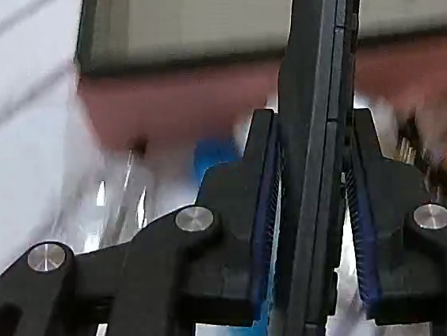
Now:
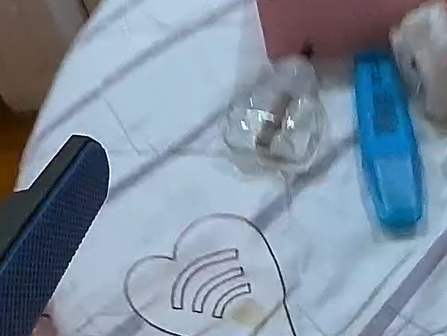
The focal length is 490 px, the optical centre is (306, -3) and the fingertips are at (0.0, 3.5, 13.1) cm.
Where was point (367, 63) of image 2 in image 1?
[209, 156]
